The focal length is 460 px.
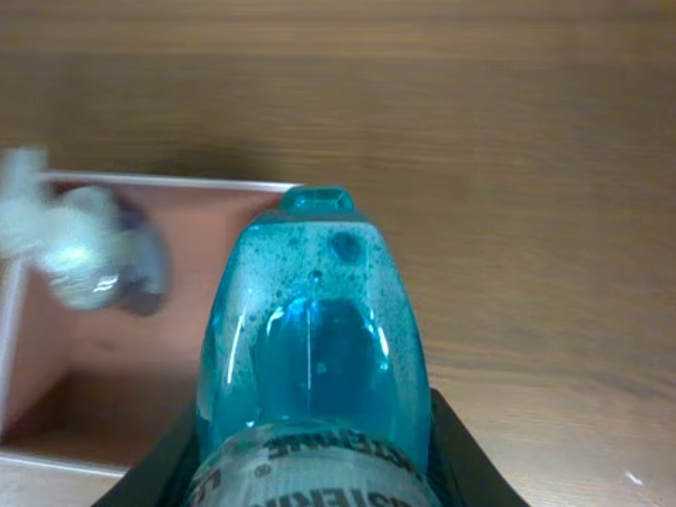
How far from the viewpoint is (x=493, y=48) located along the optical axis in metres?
0.418

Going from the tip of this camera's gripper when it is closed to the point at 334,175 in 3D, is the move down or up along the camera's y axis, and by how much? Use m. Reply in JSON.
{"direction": "up", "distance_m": 0.102}

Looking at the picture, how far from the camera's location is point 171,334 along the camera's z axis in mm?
371

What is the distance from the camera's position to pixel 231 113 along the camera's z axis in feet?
1.333

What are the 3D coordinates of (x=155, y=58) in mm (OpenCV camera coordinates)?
(-173, -185, 415)

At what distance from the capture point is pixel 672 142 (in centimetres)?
40.4

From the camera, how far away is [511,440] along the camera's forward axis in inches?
14.25

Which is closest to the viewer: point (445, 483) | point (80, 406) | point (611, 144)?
point (445, 483)

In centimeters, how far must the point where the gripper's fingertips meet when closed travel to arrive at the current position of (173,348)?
30.6

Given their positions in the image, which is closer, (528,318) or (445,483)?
(445,483)

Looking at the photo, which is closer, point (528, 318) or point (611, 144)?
point (528, 318)

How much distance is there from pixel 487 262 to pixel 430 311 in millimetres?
62

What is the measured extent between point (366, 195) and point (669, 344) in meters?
0.258

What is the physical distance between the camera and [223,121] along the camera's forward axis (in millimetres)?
405

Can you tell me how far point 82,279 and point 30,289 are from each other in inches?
2.61

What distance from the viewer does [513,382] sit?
0.369 m

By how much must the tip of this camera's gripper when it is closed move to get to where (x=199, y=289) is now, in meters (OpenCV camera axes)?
(-0.107, -0.004, 0.284)

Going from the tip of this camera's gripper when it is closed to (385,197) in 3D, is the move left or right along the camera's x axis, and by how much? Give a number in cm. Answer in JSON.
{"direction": "right", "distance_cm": 4.9}

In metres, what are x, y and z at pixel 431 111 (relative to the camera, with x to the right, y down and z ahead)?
(0.080, -0.123, 0.407)

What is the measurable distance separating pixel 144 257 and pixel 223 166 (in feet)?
0.372

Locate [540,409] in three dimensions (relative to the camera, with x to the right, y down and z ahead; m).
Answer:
(0.153, 0.119, 0.366)

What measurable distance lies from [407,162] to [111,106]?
0.277 meters

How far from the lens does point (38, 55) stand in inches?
16.36

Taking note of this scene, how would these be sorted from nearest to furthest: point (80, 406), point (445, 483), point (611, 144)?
point (445, 483) → point (80, 406) → point (611, 144)

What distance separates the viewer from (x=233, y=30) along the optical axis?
420 millimetres

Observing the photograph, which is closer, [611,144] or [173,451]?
[173,451]

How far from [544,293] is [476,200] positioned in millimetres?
91
